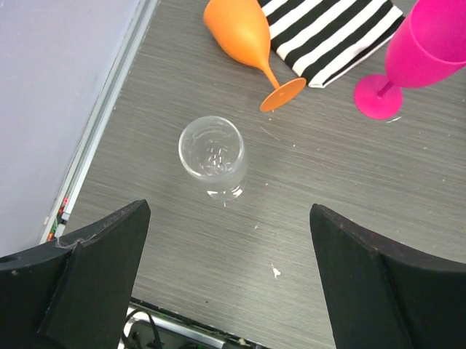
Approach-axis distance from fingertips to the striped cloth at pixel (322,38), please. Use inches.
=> Along the tool axis, the striped cloth at pixel (322,38) sits beyond the tool tip by 14.8 in.
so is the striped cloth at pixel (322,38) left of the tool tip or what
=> No.
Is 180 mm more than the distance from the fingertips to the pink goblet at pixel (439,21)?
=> No.
